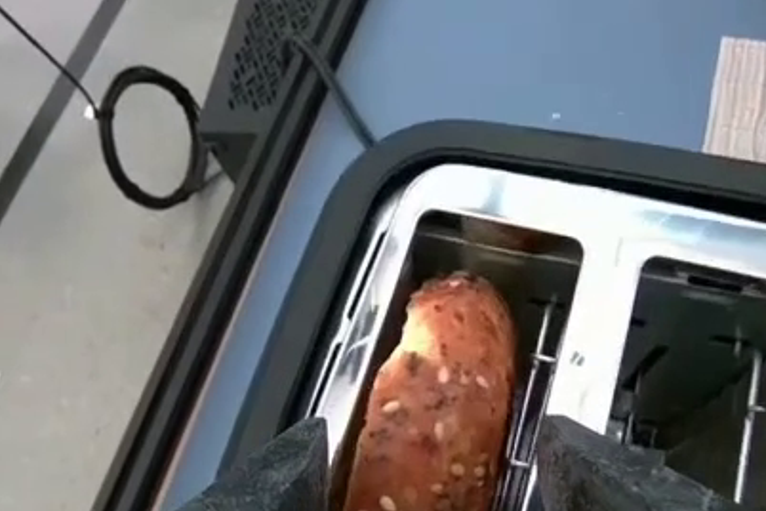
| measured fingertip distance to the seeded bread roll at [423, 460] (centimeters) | 1 |
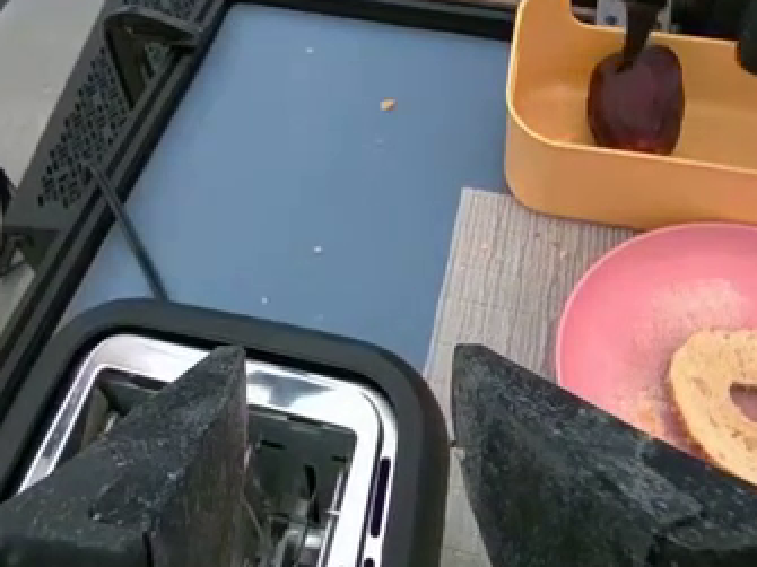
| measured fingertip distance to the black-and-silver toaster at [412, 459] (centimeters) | 10 |
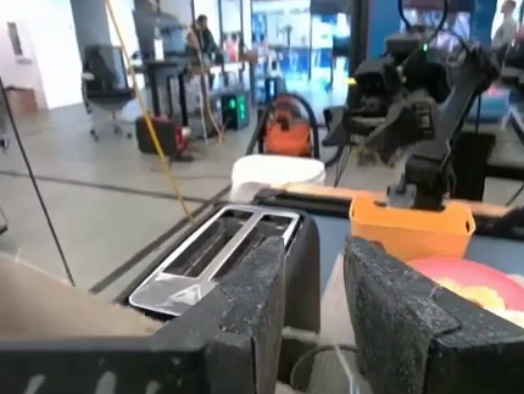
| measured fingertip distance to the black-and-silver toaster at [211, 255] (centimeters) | 25 |
